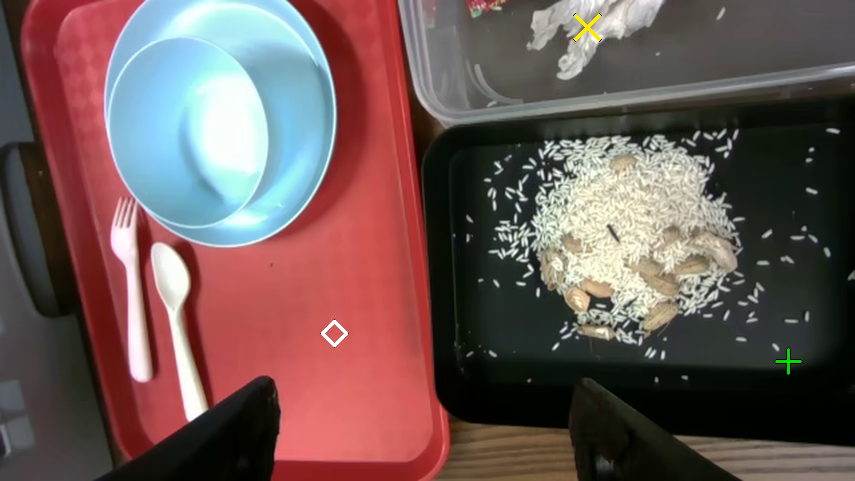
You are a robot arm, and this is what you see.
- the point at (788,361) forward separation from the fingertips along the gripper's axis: 140 mm
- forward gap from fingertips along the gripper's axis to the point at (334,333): 197 mm
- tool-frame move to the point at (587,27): 90 mm to the right; 79 mm up; 196 mm forward
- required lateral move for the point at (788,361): right
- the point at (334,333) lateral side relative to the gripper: left
